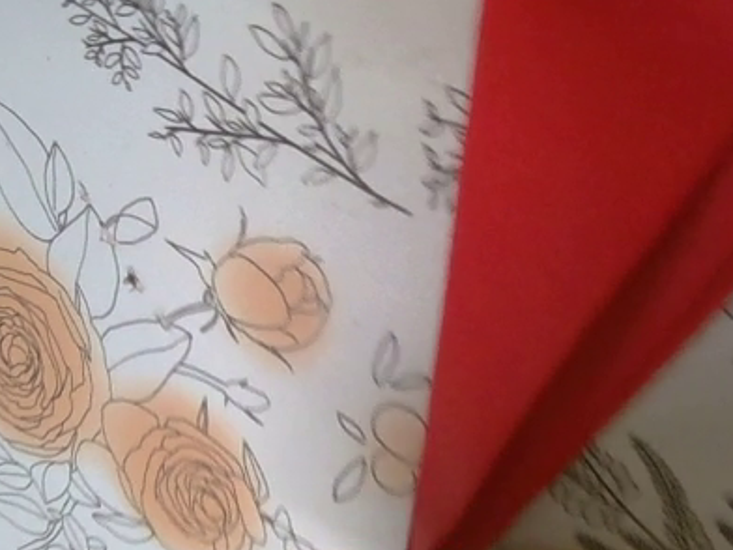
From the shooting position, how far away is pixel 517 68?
3.13 inches

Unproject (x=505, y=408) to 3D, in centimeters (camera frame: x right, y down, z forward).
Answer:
(1.7, 1.6, 8.7)

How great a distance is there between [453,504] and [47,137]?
3.22 inches

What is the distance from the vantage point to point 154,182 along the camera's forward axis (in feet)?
0.353

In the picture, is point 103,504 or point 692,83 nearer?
point 692,83

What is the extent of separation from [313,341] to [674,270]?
0.157 feet

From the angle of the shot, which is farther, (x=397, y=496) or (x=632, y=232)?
(x=397, y=496)

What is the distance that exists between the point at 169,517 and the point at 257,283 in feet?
0.154

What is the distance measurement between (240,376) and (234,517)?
0.024 meters

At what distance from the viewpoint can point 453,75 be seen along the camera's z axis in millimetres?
83

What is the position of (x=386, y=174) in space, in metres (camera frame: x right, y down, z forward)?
(0.003, -0.012, 0.090)

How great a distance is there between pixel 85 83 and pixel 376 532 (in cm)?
7.7

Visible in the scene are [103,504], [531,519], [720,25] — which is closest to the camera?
[720,25]

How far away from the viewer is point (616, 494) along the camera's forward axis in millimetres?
84

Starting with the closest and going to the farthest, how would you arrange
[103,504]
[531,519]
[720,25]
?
[720,25] < [531,519] < [103,504]

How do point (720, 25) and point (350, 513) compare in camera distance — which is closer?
point (720, 25)

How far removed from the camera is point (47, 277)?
0.403 feet

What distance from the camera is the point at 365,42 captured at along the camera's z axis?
0.287 ft

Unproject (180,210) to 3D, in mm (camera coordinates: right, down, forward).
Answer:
(-26, -9, 106)

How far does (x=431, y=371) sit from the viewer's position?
92 mm

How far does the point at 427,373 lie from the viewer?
9.3 cm

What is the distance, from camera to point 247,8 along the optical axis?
0.310 feet
